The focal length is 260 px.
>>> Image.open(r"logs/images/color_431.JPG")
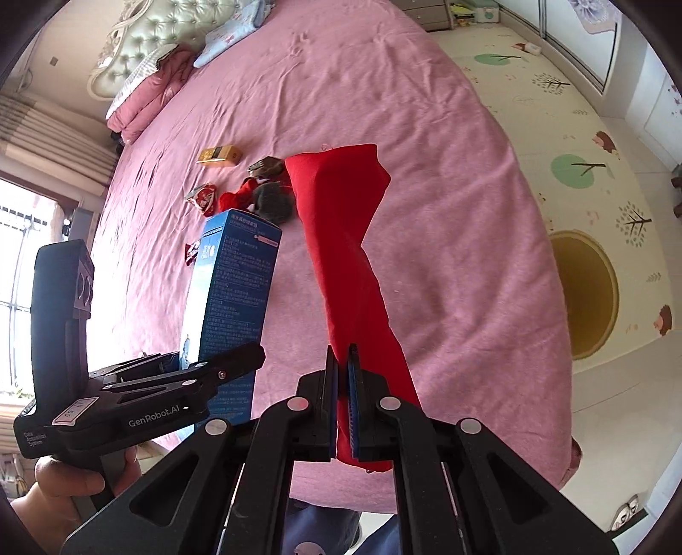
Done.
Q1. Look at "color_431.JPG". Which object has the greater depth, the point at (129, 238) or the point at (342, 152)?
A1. The point at (129, 238).

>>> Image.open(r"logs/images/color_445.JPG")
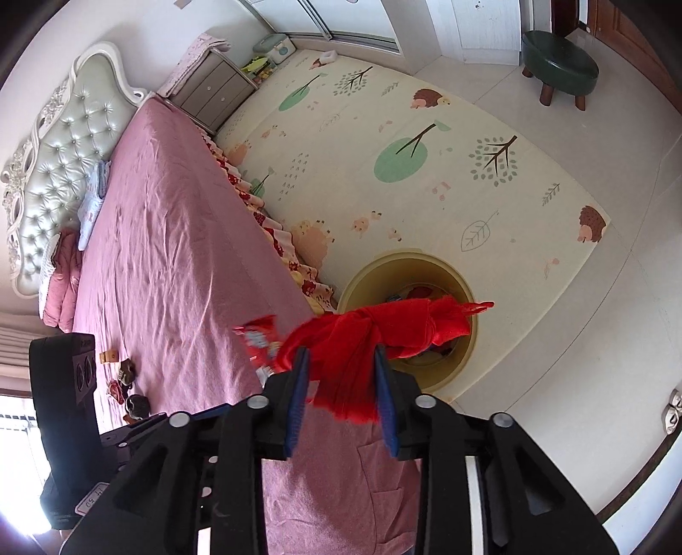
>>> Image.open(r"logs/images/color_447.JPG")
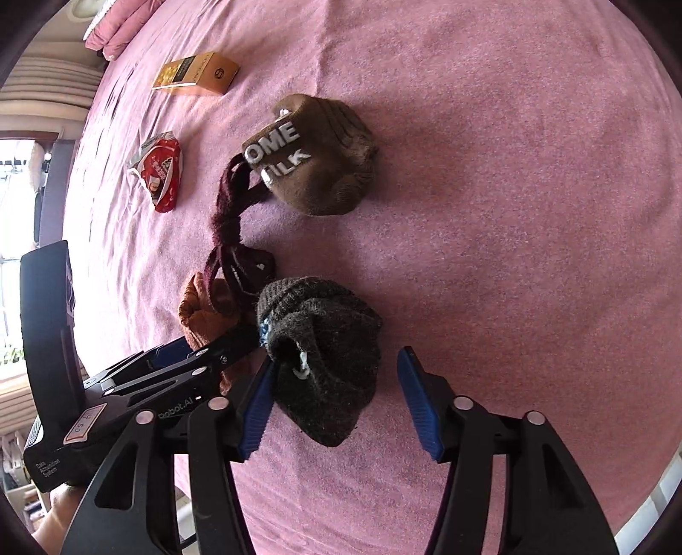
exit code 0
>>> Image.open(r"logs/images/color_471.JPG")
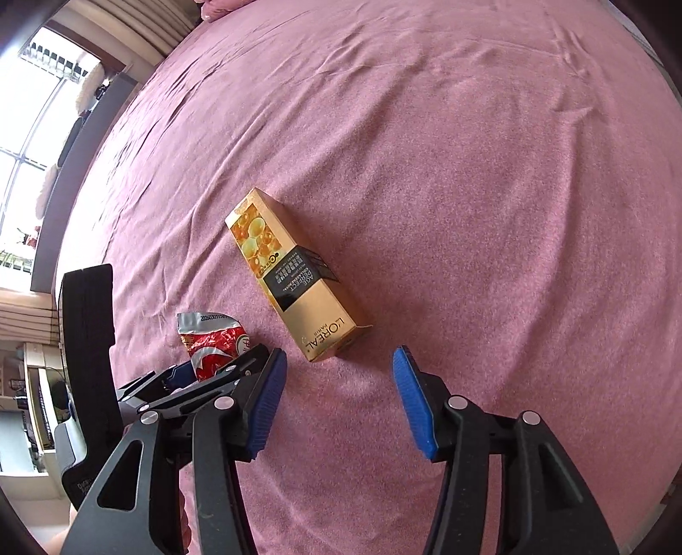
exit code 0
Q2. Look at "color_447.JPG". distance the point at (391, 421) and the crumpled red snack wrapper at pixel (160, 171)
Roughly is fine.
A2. 11 inches.

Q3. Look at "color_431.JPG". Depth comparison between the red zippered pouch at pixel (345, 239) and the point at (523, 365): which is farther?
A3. The point at (523, 365).

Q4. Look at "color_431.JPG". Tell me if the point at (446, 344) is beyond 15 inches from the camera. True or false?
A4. False.

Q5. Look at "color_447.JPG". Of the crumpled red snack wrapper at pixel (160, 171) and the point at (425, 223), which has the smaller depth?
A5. The point at (425, 223).

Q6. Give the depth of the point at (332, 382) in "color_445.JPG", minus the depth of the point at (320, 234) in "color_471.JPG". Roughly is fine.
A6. -3 inches.

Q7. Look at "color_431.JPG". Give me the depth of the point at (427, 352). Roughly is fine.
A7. 10 inches.

